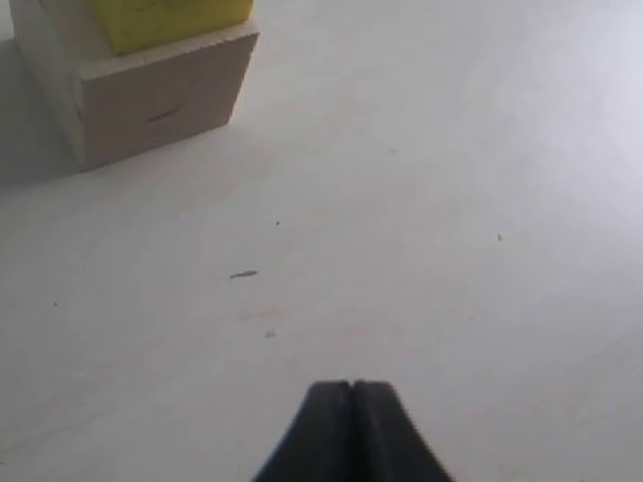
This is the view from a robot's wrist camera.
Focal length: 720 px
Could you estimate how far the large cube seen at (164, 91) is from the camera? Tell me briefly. The range from the camera to the large cube seen at (164, 91) is 32.5 centimetres.
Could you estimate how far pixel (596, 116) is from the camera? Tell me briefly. The range from the camera to pixel (596, 116) is 47.2 centimetres.
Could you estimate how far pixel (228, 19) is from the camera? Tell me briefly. The range from the camera to pixel (228, 19) is 30.9 centimetres.
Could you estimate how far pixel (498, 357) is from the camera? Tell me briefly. The range from the camera to pixel (498, 357) is 38.6 centimetres.
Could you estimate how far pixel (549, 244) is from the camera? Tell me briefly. The range from the camera to pixel (549, 244) is 42.3 centimetres.
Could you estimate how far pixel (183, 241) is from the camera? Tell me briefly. The range from the camera to pixel (183, 241) is 35.9 centimetres.
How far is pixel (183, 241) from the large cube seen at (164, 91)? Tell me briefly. From pixel (183, 241) to the large cube seen at (164, 91) it is 7.5 centimetres.
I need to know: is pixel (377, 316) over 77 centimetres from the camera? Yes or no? no
